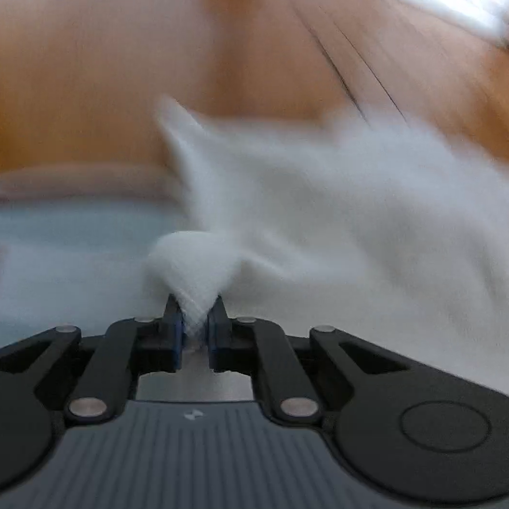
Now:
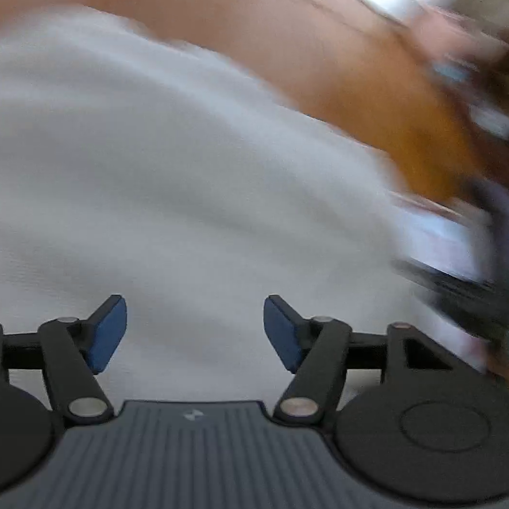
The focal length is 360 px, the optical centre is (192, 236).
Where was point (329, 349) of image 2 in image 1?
on the gripper
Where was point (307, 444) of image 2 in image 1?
on the gripper
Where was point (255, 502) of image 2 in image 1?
on the gripper
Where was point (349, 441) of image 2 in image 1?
on the gripper
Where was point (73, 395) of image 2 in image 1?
on the gripper
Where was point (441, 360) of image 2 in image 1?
on the gripper
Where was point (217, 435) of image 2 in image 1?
on the gripper
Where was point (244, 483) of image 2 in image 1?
on the gripper
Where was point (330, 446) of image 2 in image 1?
on the gripper
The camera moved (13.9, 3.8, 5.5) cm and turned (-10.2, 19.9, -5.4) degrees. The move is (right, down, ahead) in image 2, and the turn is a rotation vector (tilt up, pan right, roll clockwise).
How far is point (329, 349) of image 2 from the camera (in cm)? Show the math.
Match in image 1: it moves with the camera, so can't triangulate
Depth ≈ 8.3 cm
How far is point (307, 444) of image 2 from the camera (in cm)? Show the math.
Match in image 1: it moves with the camera, so can't triangulate
Depth ≈ 5.3 cm
